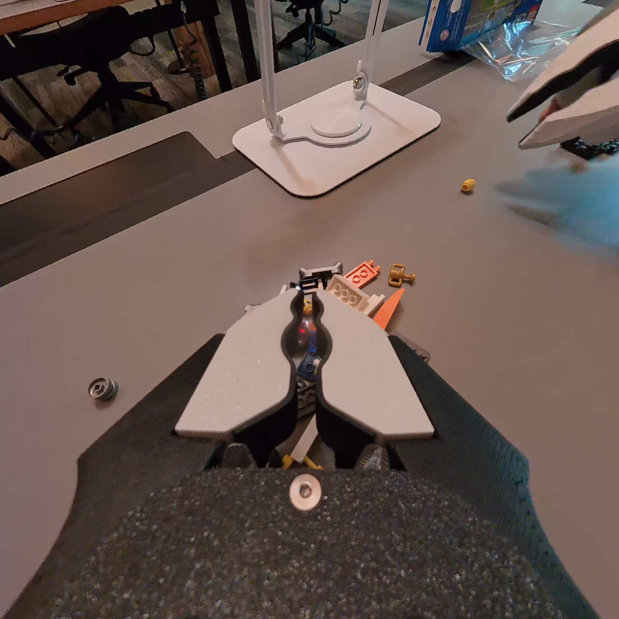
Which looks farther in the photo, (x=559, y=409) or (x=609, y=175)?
(x=609, y=175)

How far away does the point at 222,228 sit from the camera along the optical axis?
262 mm

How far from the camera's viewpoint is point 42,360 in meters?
0.203

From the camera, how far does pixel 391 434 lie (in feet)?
0.207

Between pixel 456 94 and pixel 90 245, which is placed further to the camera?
pixel 456 94

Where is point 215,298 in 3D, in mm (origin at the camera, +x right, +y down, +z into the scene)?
(-79, -9, 221)

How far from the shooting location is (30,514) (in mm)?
153

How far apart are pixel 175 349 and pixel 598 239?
361mm

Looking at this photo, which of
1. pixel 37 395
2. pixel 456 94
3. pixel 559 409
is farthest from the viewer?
pixel 456 94

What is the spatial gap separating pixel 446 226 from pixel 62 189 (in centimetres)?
42.6

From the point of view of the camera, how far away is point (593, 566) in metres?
0.127

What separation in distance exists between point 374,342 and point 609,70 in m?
0.311

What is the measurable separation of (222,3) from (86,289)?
15.019 ft

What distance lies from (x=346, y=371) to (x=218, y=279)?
0.181 m

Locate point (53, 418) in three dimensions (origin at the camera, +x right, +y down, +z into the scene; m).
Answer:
(-0.176, 0.075, 0.180)

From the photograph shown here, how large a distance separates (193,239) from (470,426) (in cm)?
26.4

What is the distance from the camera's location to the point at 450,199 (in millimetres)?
260

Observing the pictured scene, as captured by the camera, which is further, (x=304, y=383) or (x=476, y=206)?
(x=476, y=206)

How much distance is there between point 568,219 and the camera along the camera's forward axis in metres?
0.236

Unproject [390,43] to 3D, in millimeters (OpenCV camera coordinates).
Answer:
(140, -460, 456)

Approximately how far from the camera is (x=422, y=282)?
21.5 centimetres

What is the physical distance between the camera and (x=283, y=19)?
2.672 m

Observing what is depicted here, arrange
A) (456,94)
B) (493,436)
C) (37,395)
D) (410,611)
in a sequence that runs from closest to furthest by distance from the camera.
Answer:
1. (410,611)
2. (493,436)
3. (37,395)
4. (456,94)
